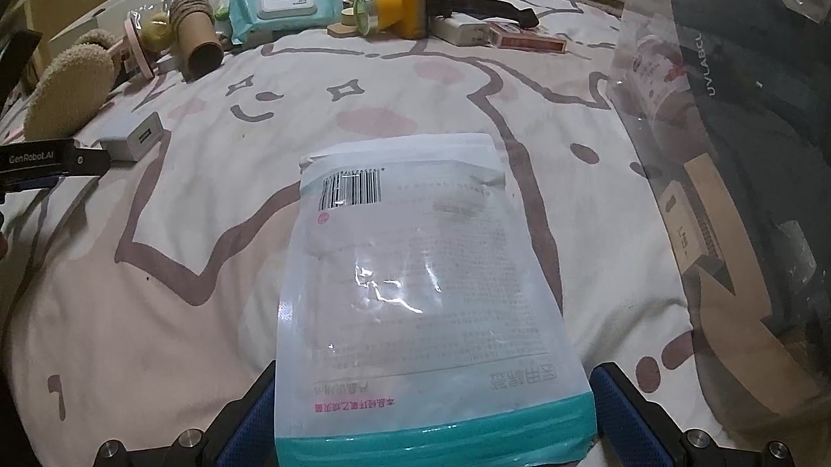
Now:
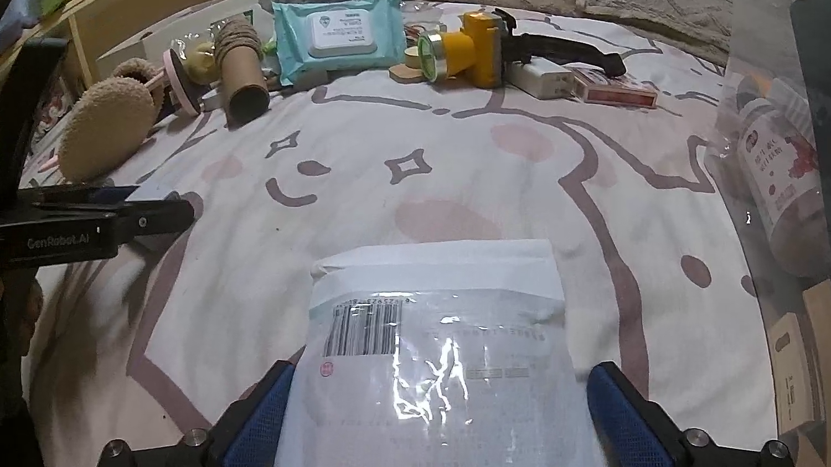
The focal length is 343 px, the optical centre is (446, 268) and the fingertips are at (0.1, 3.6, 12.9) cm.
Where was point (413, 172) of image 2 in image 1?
[350, 93]
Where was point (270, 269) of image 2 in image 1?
[239, 160]
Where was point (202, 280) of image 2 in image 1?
[179, 180]
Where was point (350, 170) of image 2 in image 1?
[298, 95]
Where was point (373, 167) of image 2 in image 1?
[317, 92]
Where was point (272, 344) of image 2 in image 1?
[244, 205]
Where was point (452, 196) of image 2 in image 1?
[381, 105]
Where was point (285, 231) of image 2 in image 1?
[249, 136]
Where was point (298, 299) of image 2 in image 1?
[264, 174]
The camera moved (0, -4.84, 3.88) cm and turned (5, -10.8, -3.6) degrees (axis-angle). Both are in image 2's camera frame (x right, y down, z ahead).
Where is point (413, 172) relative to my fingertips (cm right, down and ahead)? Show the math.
In image 1: (350, 93)
Lens distortion: too large to triangulate
Depth ≈ 17.8 cm
Right of the camera ≈ -1.8 cm
Down from the camera ≈ -5.2 cm
From the fingertips = (right, down, depth) − fingertips = (-1.8, -5.2, 17.8) − (0.1, 3.6, 12.9) = (-1.9, -8.8, 4.9) cm
Between the fingers? no
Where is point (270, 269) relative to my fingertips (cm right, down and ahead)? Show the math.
In image 1: (239, 160)
Lens distortion: too large to triangulate
Depth ≈ 13.3 cm
Right of the camera ≈ -7.6 cm
Down from the camera ≈ 0.0 cm
From the fingertips = (right, down, depth) − fingertips = (-7.6, 0.0, 13.3) − (0.1, 3.6, 12.9) = (-7.7, -3.6, 0.4) cm
Between the fingers? no
